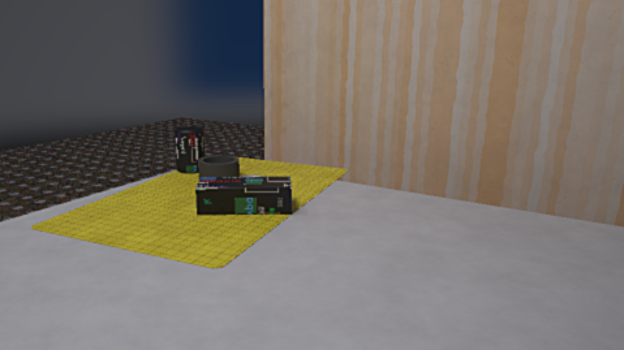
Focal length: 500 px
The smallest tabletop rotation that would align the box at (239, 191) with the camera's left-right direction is 5 deg.
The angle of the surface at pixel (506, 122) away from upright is 0 deg.
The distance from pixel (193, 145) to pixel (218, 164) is 12.2 cm.
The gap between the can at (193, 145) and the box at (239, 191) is 23.7 cm.
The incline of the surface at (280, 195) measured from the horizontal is 90 deg.
